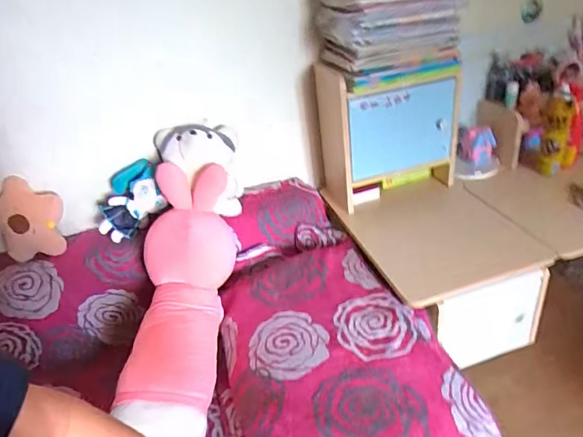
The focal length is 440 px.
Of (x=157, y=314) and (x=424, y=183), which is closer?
(x=157, y=314)

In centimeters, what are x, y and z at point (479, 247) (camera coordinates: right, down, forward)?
(57.6, 9.0, 134.5)

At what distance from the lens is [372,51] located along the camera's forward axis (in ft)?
3.47

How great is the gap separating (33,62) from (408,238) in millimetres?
1177

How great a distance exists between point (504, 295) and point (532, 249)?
283 mm

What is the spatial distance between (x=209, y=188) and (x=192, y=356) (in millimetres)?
446

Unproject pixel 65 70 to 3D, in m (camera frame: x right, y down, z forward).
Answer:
(-0.584, -0.384, 1.144)

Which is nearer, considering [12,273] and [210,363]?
[210,363]

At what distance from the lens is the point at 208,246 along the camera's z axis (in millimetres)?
1177

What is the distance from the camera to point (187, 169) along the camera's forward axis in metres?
1.27

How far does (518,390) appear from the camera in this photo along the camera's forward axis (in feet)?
4.67

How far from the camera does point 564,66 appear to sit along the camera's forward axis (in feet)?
4.38

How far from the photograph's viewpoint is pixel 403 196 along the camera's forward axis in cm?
140.5

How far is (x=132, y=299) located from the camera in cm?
125.5

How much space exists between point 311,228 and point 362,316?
39.7cm

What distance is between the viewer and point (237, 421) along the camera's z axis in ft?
3.34

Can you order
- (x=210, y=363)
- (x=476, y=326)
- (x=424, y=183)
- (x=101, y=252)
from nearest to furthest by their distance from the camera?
(x=210, y=363) < (x=476, y=326) < (x=101, y=252) < (x=424, y=183)

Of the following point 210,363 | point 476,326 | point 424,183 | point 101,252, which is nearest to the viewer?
point 210,363

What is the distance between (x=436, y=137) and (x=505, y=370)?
2.667 ft

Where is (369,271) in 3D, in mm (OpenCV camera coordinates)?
(208, 142, 1170)

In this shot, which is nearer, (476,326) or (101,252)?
(476,326)

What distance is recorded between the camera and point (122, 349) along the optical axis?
1.27 metres

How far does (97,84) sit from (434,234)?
1.11 meters
